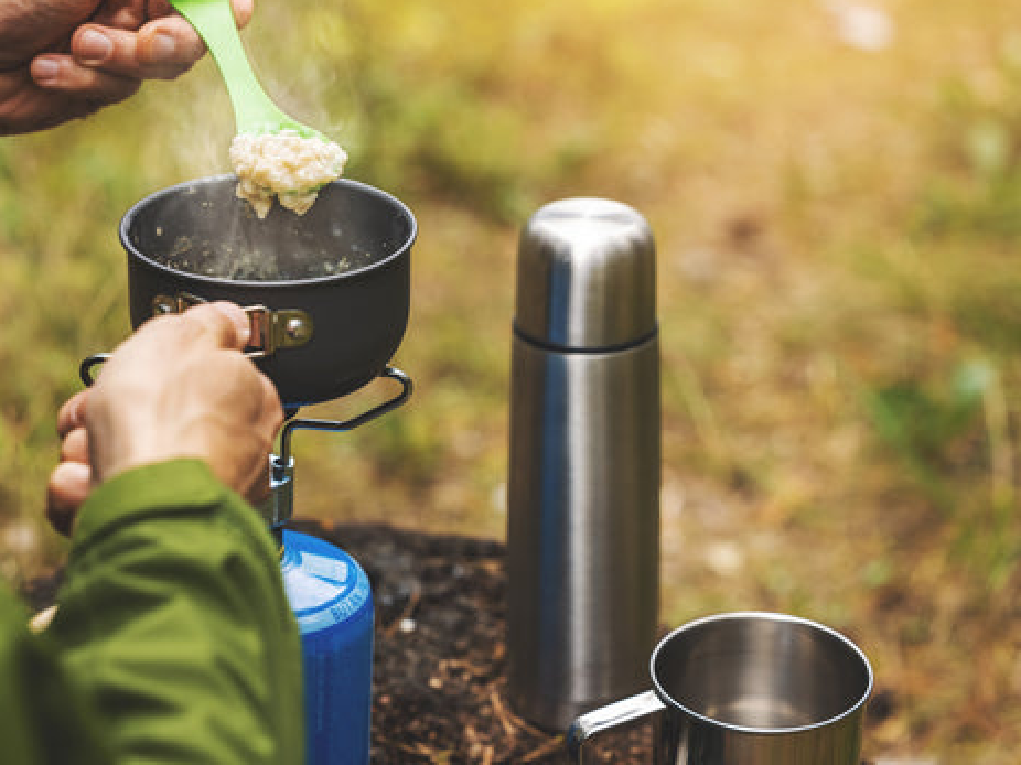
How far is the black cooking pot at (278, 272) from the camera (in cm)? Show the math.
Edges: (128, 291), (410, 291)
True size parallel to the image plane ≈ 12.4 cm
Size in the image = 410 − 128 = 282 px
Focal length ≈ 2790 px
Distance = focal length × true size ÷ size in the image = 2790 × 12.4 ÷ 282 = 122.7 cm
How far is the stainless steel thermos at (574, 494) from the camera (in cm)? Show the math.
Edges: (584, 197), (584, 712)
True size parallel to the image plane ≈ 25.1 cm
Size in the image = 712 − 197 = 515 px
Distance = focal length × true size ÷ size in the image = 2790 × 25.1 ÷ 515 = 136.0 cm
